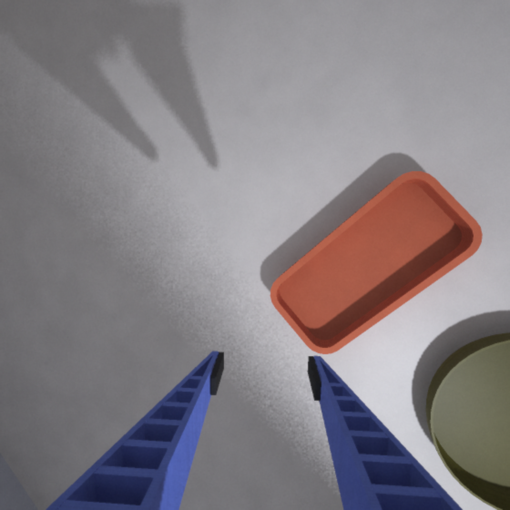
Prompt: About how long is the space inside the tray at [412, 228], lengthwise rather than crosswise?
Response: 154 millimeters.

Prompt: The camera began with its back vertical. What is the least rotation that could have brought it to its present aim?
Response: 75°.

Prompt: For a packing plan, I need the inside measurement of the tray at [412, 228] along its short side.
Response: 70 millimeters.

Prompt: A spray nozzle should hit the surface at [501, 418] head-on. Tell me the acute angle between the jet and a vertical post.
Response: 0°.

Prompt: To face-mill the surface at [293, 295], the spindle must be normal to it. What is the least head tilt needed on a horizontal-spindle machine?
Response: 90°.

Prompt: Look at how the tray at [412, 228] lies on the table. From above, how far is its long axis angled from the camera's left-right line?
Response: 42°.

